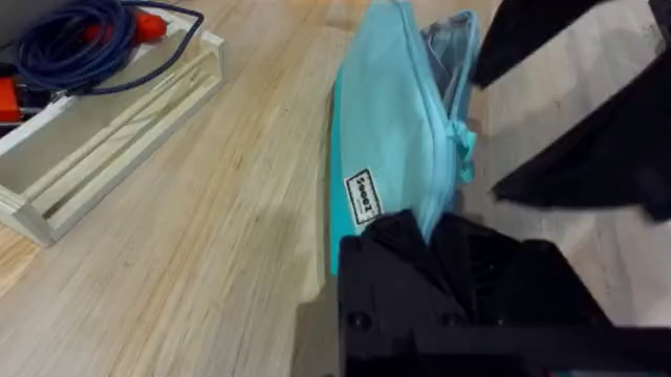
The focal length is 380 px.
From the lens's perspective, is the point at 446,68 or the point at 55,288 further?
the point at 446,68

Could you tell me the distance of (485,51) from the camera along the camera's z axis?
0.224 m

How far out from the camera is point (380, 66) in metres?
0.250

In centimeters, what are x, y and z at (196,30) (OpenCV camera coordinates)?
(-10.3, -12.3, 29.0)

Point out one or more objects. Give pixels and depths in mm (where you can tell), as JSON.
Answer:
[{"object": "wooden tray", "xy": [115, 125], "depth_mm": 269}, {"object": "bag", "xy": [393, 147], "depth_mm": 220}, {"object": "blue cable", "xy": [85, 42]}]

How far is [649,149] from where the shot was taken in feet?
0.477

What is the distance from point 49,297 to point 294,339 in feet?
0.453

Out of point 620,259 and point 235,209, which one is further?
point 620,259

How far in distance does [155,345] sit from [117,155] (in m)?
0.132

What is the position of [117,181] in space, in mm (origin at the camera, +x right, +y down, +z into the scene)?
(-144, -7, 257)

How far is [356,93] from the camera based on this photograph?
0.264m

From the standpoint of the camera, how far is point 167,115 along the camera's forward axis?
0.287 m

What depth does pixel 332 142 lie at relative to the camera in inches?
11.06

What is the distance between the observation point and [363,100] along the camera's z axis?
0.839 ft

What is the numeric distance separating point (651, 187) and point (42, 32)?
353 mm

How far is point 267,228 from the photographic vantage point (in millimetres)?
258

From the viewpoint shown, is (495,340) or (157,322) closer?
(495,340)

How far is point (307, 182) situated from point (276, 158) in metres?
0.032
